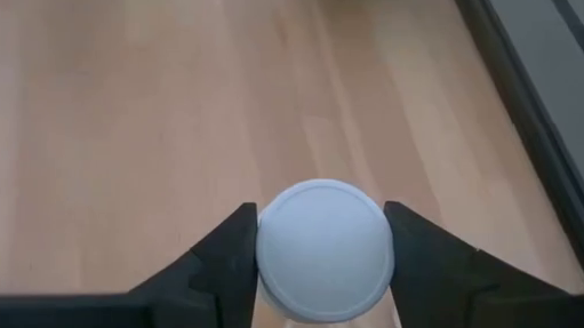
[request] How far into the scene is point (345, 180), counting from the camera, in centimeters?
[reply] 30.9 centimeters.
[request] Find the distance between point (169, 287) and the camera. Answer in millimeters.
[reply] 60 millimeters.
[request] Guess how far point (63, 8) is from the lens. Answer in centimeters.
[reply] 33.7 centimeters.
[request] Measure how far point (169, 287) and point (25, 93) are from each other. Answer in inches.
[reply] 12.9 inches.
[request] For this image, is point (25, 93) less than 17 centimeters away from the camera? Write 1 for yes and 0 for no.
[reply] 0
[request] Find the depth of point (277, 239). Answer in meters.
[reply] 0.097 meters.
